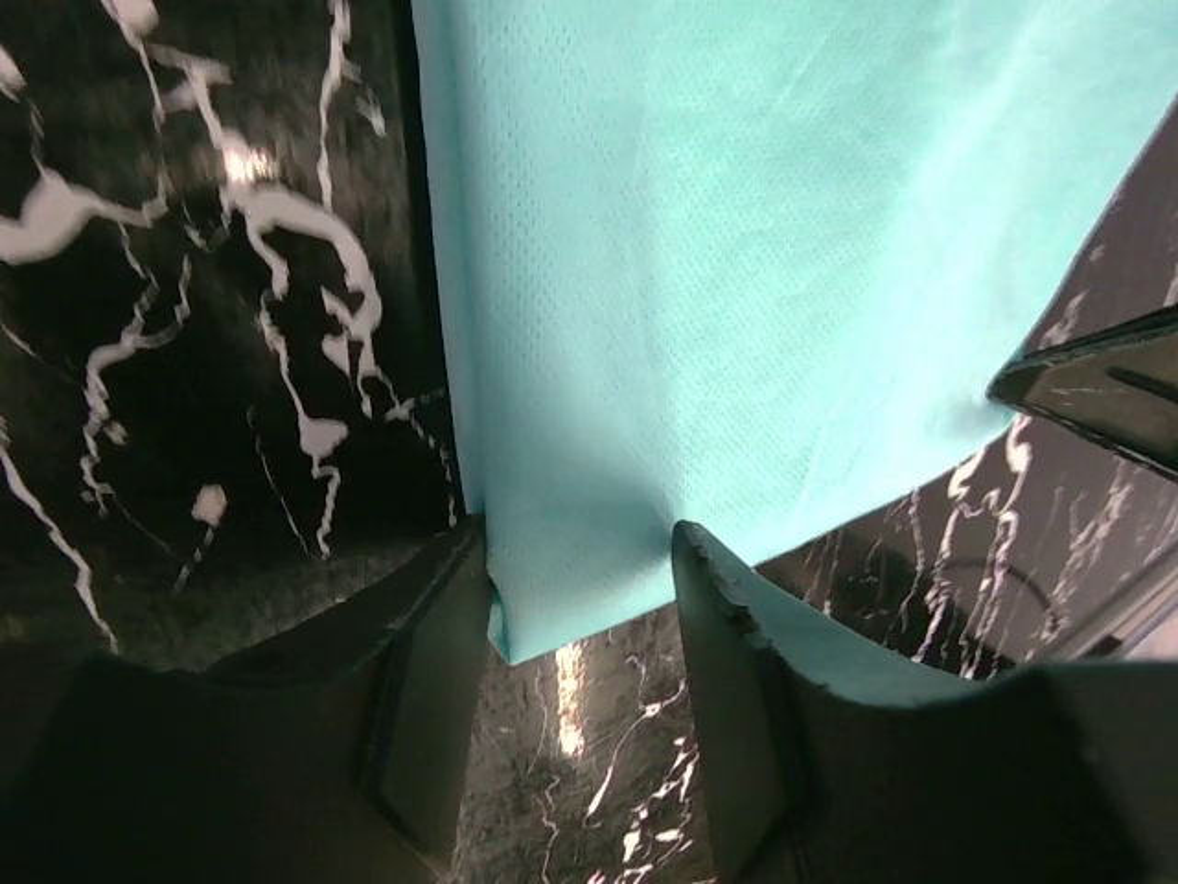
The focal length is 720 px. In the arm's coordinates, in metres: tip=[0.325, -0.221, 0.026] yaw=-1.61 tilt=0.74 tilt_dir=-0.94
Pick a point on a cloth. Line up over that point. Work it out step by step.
Cloth: pixel (750, 238)
Going straight down, the gripper lands at: (560, 524)
Offset right in the image ≈ 0.053 m
Offset up in the image ≈ 0.056 m
Image right, in the arm's axes = (cos(yaw), sin(yaw)) = (cos(-1.61), sin(-1.61)) = (-0.039, -0.999)
Image up, in the arm's axes = (-sin(yaw), cos(yaw)) = (0.999, -0.039)
Move = offset right × image right + offset up × image up = 0.053 × (-0.039, -0.999) + 0.056 × (0.999, -0.039) = (0.054, -0.055) m
New position = tip + move = (0.325, -0.221) + (0.054, -0.055) = (0.379, -0.276) m
Distance to move = √(0.054² + (-0.055)²) = 0.077 m
Lined up before the move (within 0.02 m)? 0.077 ≥ 0.02, so no
